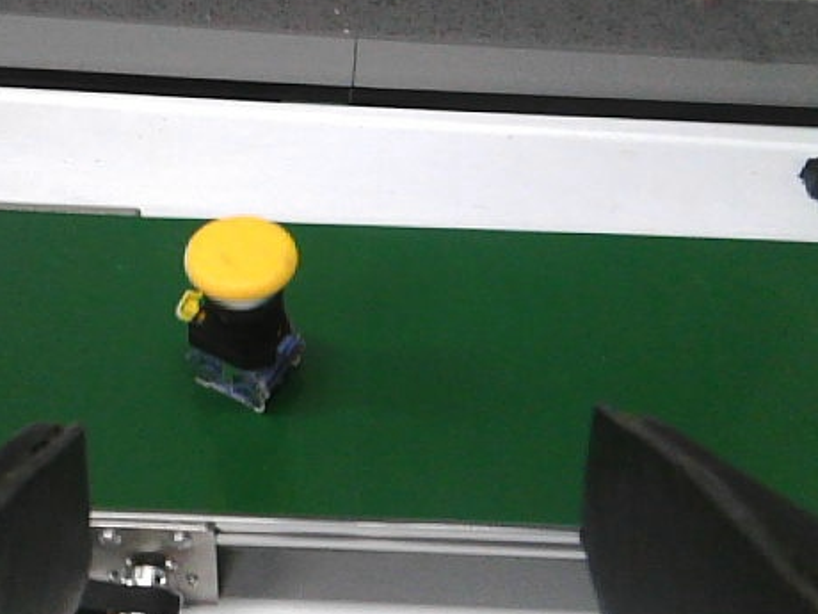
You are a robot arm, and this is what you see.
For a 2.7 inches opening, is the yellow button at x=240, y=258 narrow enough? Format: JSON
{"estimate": true}
